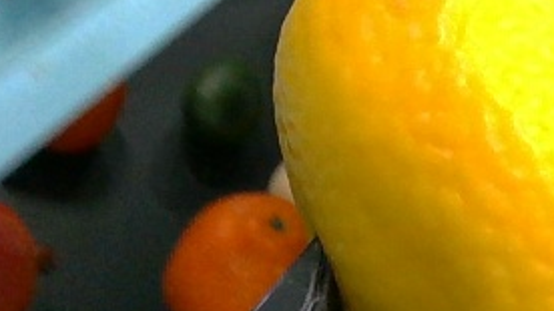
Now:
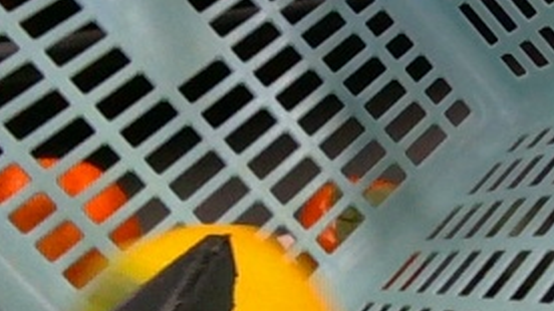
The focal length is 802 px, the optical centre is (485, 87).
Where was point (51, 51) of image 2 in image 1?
out of view
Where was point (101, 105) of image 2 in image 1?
out of view
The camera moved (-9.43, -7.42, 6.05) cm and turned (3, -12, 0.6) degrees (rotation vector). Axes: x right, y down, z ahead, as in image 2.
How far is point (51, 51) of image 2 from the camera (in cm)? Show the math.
Same point in image 1: out of view, so can't triangulate
Depth ~ 31.4 cm
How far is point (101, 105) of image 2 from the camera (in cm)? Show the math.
Same point in image 1: out of view, so can't triangulate
Depth ~ 32.1 cm
